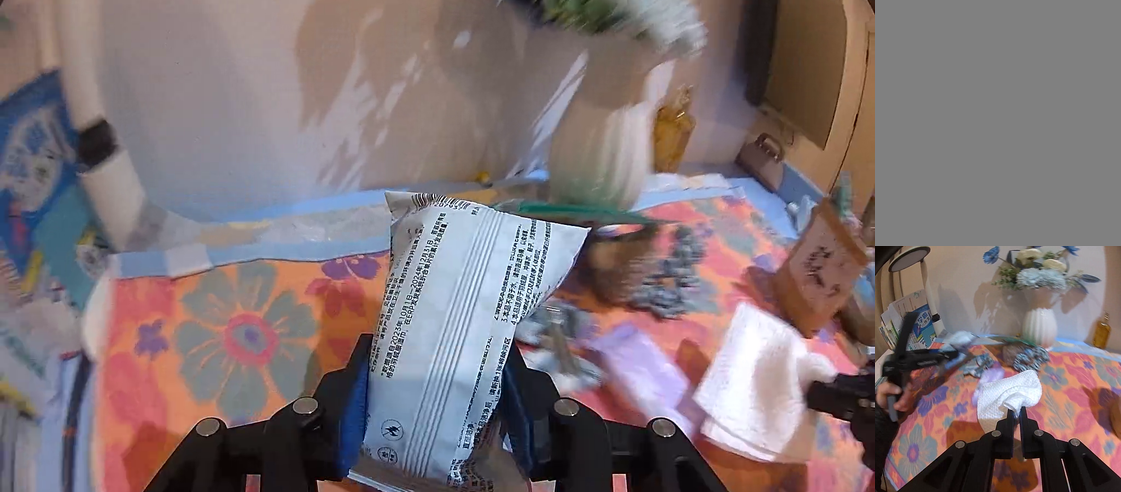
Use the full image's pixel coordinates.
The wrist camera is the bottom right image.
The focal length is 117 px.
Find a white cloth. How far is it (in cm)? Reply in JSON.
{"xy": [1011, 391], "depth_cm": 13.8}
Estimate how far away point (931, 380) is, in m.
0.26
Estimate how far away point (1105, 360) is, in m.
0.25
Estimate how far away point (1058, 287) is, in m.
0.17
